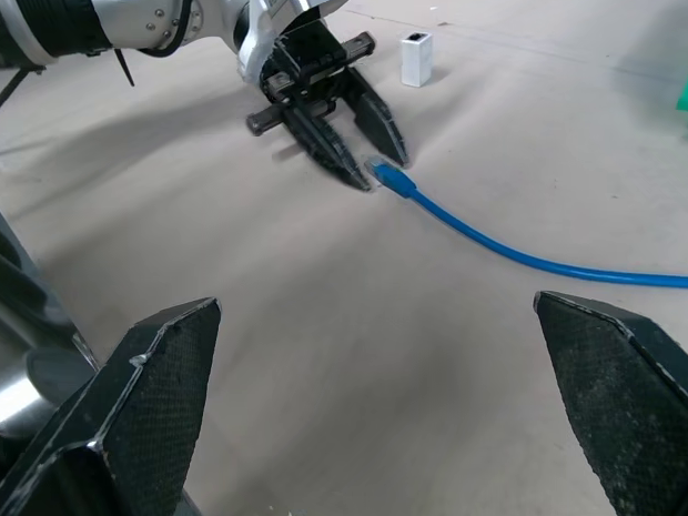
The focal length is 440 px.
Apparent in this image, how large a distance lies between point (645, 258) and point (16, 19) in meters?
0.35

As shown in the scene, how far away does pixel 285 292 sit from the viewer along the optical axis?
0.696ft

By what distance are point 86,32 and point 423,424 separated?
0.958ft

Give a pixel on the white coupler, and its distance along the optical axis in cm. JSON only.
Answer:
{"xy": [417, 60], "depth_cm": 32.2}

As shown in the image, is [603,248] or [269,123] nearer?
[603,248]

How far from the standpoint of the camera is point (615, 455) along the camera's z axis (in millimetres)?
72

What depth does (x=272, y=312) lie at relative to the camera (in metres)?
0.20

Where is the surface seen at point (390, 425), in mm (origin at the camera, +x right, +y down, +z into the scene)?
(17, 62, 162)

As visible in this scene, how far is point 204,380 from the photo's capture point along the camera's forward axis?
0.09 meters

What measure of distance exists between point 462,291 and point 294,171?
0.446 feet

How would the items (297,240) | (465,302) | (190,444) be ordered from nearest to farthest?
(190,444) < (465,302) < (297,240)

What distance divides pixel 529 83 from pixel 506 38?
8.1 centimetres

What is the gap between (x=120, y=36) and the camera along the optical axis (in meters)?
0.27

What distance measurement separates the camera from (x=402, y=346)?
0.18m

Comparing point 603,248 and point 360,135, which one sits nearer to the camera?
point 603,248

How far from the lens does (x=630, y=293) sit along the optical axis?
18.5 centimetres

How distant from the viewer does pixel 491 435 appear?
15.4 cm

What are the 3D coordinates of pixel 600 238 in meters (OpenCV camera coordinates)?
(0.121, -0.009, 0.207)
